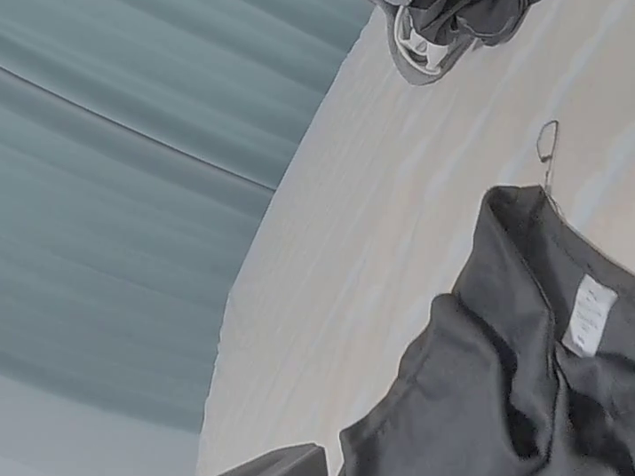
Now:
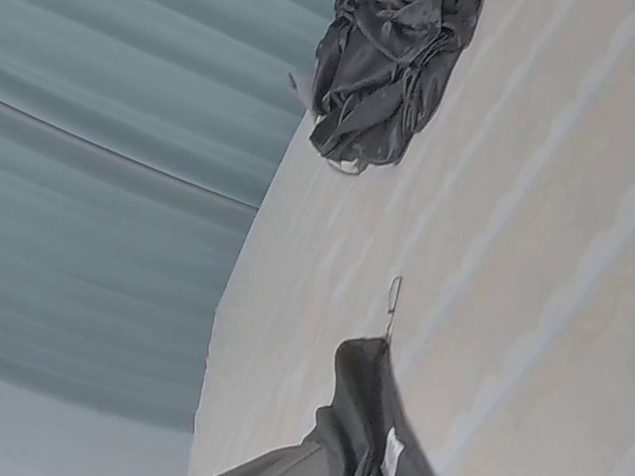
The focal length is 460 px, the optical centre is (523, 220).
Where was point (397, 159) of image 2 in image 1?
[510, 32]
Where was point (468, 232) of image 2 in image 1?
out of view
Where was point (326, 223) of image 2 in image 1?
[395, 138]
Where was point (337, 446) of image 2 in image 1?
[474, 336]
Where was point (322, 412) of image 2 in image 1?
[441, 301]
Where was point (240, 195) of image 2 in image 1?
[256, 176]
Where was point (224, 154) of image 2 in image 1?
[240, 132]
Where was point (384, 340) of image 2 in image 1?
[541, 190]
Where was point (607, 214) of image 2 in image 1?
out of view
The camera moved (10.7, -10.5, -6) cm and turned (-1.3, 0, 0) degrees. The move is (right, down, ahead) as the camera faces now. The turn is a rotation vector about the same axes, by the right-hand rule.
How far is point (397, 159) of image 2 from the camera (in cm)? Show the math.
In image 1: (510, 32)
Lens distortion: too large to triangulate
Depth by eye ~ 42.2 cm
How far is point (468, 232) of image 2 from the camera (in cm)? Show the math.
In image 1: out of view, so can't triangulate
Depth by eye ~ 27.4 cm
